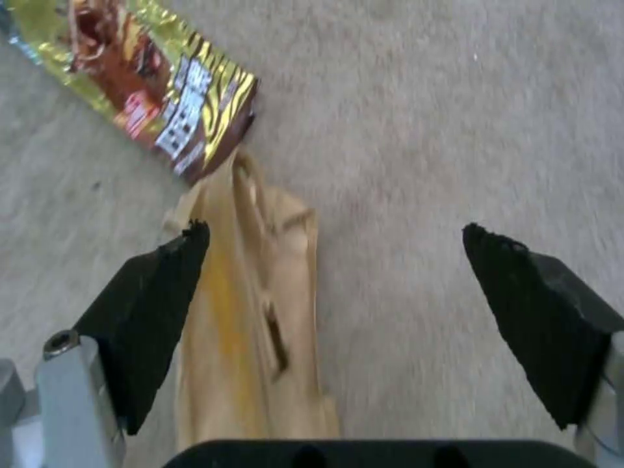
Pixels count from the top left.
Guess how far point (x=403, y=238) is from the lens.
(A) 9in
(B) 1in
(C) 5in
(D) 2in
(A)
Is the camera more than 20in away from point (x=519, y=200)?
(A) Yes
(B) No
(B)
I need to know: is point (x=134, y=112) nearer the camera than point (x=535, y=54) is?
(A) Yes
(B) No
(A)
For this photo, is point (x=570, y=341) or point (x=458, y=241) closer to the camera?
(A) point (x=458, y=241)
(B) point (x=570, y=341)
(B)
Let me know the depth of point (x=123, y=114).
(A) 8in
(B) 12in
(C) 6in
(A)
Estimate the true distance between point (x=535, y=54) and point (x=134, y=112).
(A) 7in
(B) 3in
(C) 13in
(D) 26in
(C)
